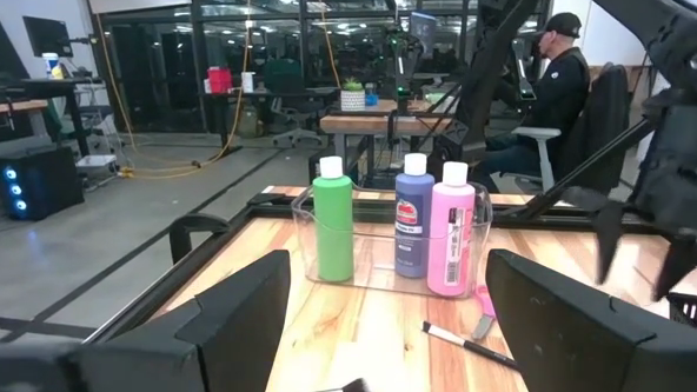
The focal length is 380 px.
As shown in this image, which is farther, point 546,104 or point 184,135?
point 184,135

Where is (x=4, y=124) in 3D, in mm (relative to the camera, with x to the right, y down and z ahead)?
(-2675, -557, 3028)

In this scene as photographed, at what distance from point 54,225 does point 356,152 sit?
2242 millimetres

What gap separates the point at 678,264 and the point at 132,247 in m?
2.672

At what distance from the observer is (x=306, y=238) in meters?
0.513

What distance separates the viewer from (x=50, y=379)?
0.115 feet

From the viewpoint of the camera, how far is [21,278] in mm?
2122

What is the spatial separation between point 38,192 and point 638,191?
3.608m

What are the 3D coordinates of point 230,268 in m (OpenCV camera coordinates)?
(-0.171, 0.106, 0.555)

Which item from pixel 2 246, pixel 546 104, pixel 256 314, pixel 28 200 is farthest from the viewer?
pixel 28 200

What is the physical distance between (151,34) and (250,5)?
1301 mm

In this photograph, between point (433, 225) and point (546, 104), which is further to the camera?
point (546, 104)

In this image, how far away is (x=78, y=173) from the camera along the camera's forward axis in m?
3.270

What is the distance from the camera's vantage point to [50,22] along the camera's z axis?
334.6 cm

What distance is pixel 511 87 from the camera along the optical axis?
76.35 inches

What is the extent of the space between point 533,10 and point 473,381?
0.483m

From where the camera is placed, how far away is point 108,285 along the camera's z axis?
80.02 inches

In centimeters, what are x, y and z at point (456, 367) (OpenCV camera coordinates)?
(10.5, 16.7, 36.4)

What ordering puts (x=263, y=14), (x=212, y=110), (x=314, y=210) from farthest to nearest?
(x=212, y=110) > (x=263, y=14) > (x=314, y=210)

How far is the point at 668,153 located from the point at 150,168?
173.49 inches

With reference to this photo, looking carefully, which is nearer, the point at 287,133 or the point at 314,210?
the point at 314,210

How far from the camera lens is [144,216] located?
293.0 cm

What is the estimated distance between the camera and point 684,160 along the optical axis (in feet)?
1.195
